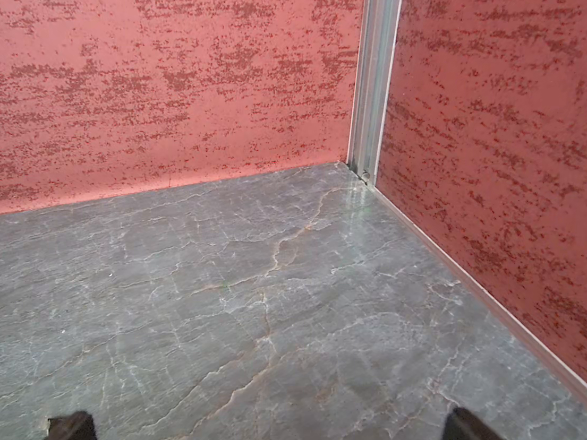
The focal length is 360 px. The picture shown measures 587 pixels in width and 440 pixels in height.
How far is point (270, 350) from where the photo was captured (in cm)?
25.4

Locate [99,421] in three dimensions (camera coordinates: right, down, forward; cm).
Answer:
(-11.8, 11.5, 20.8)

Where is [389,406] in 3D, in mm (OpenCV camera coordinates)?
(58, 108, 224)

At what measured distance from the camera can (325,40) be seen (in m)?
0.456

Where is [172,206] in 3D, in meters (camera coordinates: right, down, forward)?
(-0.141, -0.015, 0.405)

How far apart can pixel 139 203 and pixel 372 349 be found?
11.68 inches

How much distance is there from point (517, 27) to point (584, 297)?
0.670 feet

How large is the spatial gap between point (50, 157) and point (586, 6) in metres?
0.507

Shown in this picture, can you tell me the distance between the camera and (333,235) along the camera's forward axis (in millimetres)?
366

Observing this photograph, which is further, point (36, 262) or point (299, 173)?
point (299, 173)

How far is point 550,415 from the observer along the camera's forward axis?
8.79 inches

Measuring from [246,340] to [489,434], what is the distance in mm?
198

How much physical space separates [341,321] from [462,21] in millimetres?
286

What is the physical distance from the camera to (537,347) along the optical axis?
32.5cm

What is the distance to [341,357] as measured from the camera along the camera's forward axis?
0.824 ft

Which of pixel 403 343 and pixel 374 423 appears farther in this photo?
pixel 403 343

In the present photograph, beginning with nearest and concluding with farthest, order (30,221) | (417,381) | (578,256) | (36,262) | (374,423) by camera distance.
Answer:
(374,423) → (417,381) → (578,256) → (36,262) → (30,221)

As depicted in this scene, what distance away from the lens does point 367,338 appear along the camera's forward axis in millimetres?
265

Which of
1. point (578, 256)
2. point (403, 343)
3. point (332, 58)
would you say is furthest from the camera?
point (332, 58)

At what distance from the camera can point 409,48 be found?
1.416ft

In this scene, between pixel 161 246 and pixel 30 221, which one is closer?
pixel 161 246

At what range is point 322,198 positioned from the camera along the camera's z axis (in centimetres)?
42.1

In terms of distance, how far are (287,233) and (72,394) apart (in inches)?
8.71
